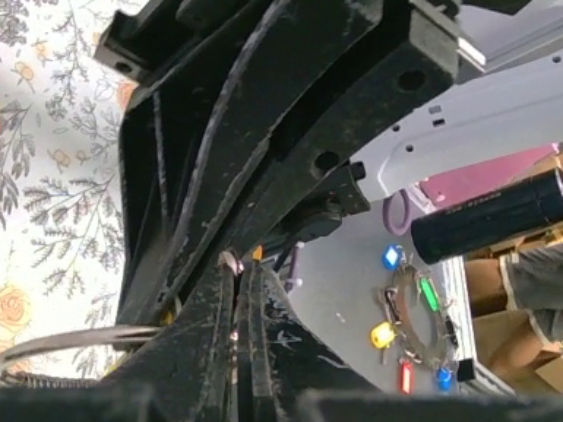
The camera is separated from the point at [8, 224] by 0.393 m.
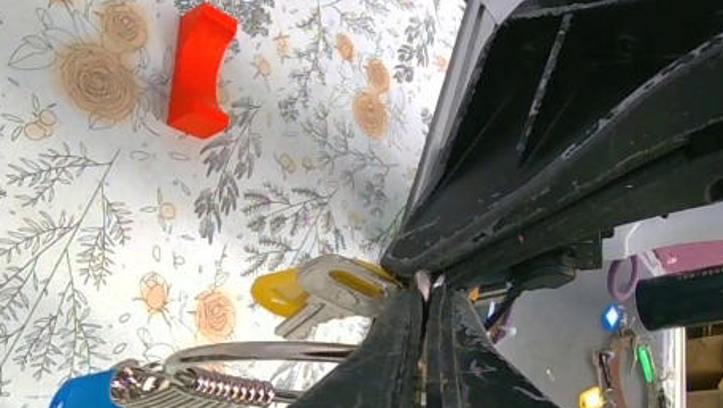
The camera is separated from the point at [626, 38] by 0.161 m.
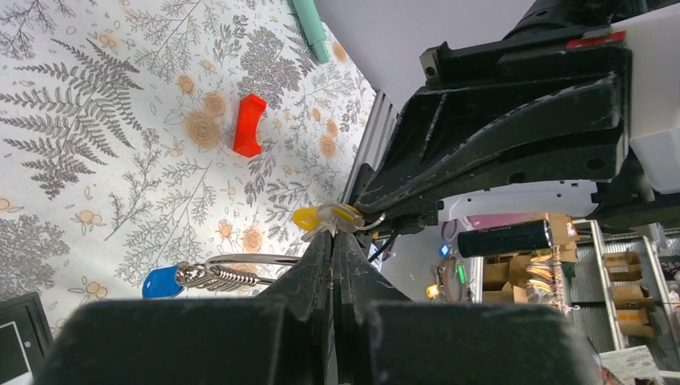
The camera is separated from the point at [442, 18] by 0.613 m.
